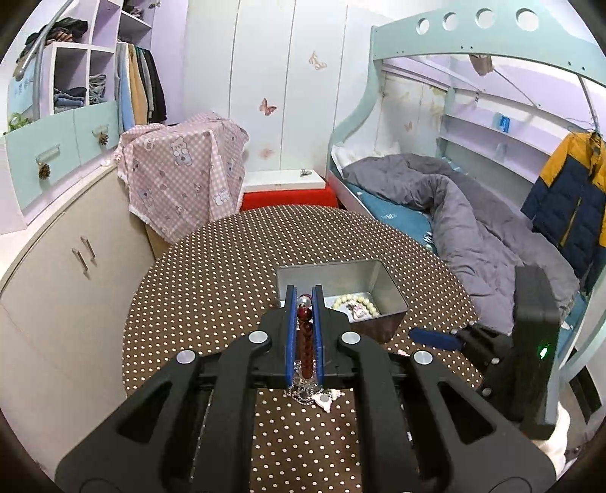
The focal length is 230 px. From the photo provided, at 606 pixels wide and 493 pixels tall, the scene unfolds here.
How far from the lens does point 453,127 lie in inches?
64.93

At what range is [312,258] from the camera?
1.315ft

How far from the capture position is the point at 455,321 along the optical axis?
11.38 inches

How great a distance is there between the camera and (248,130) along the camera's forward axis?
4.933ft

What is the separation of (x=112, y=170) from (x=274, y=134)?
44.97 inches

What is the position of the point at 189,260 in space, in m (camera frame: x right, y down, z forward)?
(-0.197, 0.044, 0.369)

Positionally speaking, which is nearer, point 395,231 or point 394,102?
point 395,231

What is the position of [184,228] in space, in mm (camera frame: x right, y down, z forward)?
(-565, -29, 1003)

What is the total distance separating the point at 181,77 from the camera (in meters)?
1.106

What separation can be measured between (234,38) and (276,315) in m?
1.737

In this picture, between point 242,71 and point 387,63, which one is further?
point 387,63

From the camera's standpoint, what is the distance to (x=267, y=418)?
18.0cm

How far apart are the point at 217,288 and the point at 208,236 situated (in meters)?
0.140

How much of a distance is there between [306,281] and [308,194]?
125.3 cm

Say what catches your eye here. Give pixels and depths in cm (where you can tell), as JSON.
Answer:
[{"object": "dark red bead necklace", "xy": [305, 341]}, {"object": "pink checked cloth", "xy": [181, 170], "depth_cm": 88.1}, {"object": "grey duvet", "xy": [454, 212], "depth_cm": 85.2}]

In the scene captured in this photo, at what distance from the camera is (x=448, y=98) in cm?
159.0

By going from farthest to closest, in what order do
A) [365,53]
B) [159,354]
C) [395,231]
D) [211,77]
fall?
[365,53], [211,77], [395,231], [159,354]

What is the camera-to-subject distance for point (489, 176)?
4.513 feet
